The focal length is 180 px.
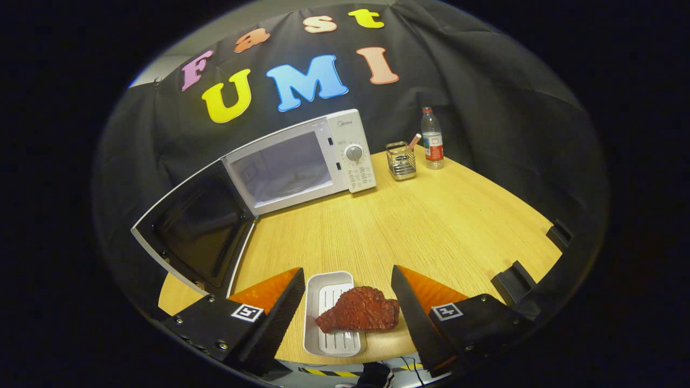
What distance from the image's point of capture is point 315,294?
8.71 inches

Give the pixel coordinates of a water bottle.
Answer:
(432, 139)

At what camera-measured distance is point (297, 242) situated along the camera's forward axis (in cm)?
36.6

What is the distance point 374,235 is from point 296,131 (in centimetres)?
32.1

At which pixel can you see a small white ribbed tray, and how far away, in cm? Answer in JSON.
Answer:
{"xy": [325, 296], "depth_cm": 22.2}

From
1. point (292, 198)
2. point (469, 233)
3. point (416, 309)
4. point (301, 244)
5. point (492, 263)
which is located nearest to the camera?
point (416, 309)

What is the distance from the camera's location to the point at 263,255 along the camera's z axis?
1.157 feet

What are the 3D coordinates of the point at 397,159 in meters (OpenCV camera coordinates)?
(0.131, -0.132, 0.463)

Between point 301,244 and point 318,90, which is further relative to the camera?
point 318,90

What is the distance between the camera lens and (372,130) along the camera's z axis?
78.7 centimetres

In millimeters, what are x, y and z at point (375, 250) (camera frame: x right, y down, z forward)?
(45, 99, 295)

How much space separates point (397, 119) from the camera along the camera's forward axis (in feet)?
2.46

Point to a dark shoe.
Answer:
[377, 376]

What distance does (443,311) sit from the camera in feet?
0.20

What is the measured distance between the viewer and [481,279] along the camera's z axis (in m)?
0.17

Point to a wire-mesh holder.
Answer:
(401,160)

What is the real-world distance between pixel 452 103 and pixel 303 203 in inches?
31.35

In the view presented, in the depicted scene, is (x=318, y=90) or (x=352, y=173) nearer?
(x=352, y=173)

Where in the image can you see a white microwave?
(302,161)

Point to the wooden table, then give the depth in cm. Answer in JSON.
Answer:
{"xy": [430, 226], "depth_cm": 30.4}

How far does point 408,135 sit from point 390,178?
17.02 inches

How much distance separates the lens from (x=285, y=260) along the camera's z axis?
0.32m

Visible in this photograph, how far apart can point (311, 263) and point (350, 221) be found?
135 millimetres
